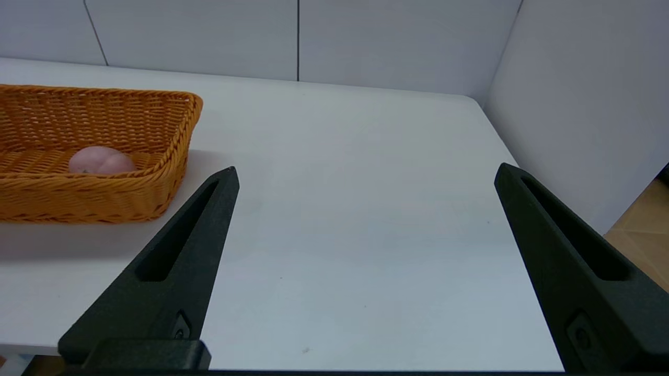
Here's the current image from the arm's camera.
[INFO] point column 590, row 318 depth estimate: 7.4 cm.
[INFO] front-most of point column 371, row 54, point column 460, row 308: Point column 460, row 308.
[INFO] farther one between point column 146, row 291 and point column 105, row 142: Point column 105, row 142.
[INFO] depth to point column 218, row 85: 63.9 cm.
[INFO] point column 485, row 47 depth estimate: 59.8 cm.
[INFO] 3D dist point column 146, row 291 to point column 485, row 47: 70.8 cm.
